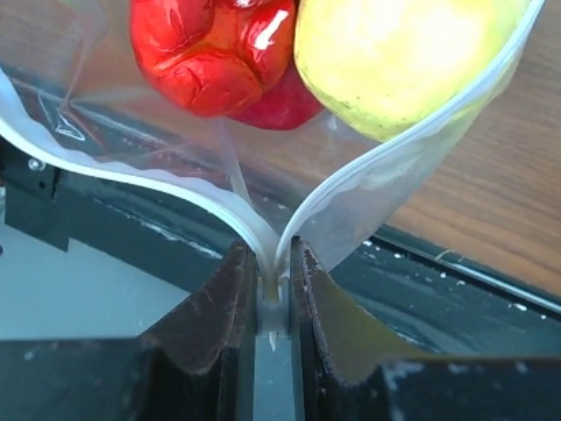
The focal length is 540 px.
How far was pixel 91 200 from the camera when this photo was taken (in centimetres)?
44.1

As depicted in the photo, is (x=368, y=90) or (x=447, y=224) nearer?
(x=368, y=90)

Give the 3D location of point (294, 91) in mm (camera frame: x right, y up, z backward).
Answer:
(5, 46, -205)

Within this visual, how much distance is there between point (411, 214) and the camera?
36.8cm

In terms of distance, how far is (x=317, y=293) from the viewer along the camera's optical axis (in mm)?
105

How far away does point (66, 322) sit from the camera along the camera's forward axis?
51.7 centimetres

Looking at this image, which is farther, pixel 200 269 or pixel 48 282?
pixel 48 282

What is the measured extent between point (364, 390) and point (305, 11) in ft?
0.508

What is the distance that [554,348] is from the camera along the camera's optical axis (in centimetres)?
37.8

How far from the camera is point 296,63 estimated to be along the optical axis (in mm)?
186

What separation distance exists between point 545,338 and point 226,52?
0.319 meters

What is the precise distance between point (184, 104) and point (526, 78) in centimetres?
22.2

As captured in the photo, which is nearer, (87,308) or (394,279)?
(394,279)

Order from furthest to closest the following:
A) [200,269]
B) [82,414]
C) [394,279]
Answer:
[200,269] > [394,279] > [82,414]

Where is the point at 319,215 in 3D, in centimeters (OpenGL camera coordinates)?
(1.0, -0.1, -14.4)

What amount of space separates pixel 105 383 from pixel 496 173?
0.342 m

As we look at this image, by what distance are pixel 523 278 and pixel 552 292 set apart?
0.021 meters

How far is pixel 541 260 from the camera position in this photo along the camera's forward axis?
14.01 inches

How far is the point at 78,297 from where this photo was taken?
497 mm

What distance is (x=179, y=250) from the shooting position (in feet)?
1.426

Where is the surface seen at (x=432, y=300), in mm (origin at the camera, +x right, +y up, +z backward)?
(110, -65, -391)

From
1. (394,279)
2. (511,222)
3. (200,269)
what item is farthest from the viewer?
(200,269)
